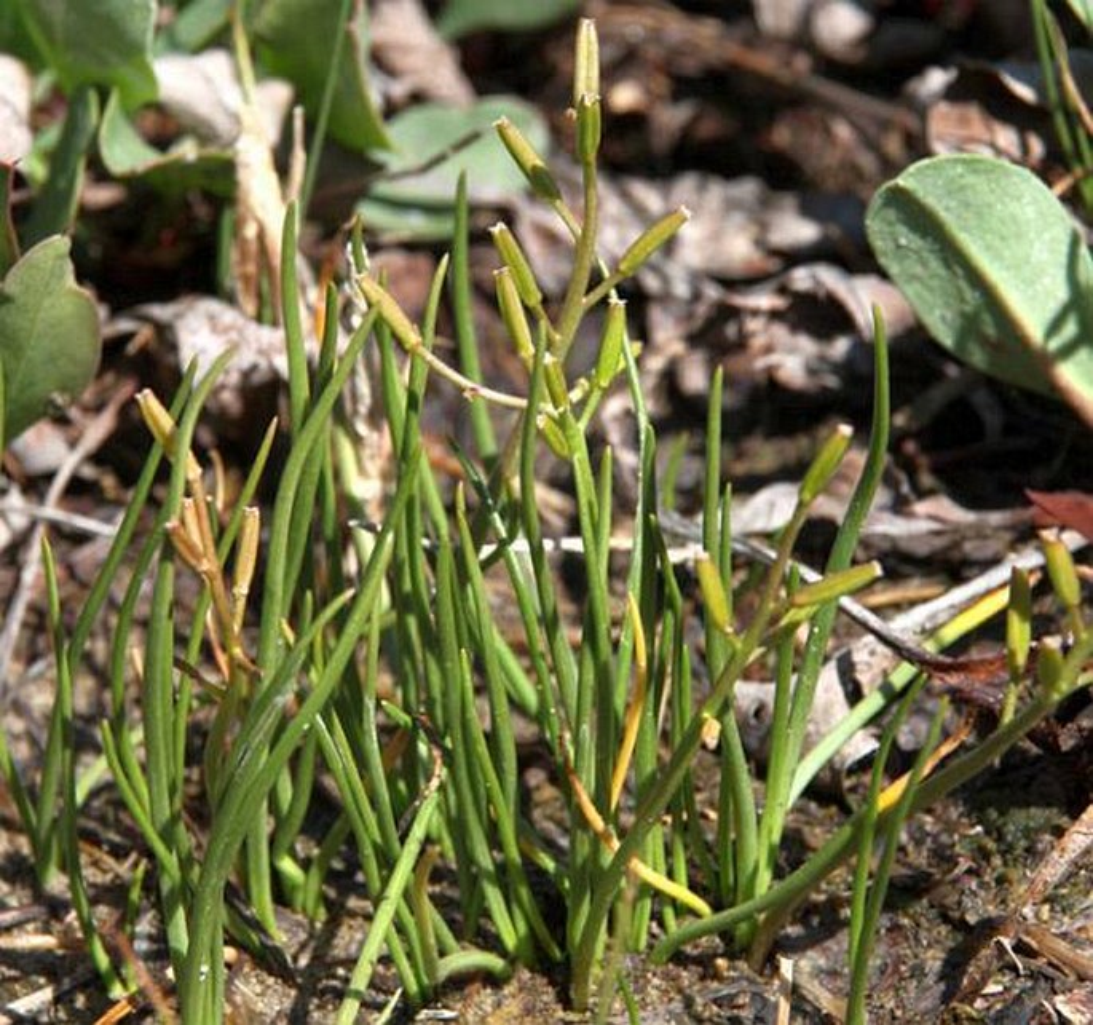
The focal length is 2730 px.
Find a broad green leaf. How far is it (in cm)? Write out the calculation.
Location: (441, 179)
Opposite edges: (366, 219), (533, 107)
Span in pixels = sqrt((533 - 366)**2 + (219 - 107)**2) = 201 px
Physical span ~ 2.5 cm
Distance from the camera = focal length * physical span / span in pixels = 2730 * 2.5 / 201 = 34.0 cm
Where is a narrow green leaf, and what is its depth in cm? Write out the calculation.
Location: (66, 170)
Opposite edges: (40, 240), (91, 90)
Span in pixels = sqrt((91 - 40)**2 + (240 - 90)**2) = 158 px
Physical span ~ 1.7 cm
Distance from the camera = focal length * physical span / span in pixels = 2730 * 1.7 / 158 = 29.4 cm
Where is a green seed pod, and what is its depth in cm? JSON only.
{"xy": [1018, 623], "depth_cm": 21.3}
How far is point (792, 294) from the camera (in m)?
0.322
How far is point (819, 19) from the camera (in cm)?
37.2
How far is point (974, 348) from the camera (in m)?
0.280
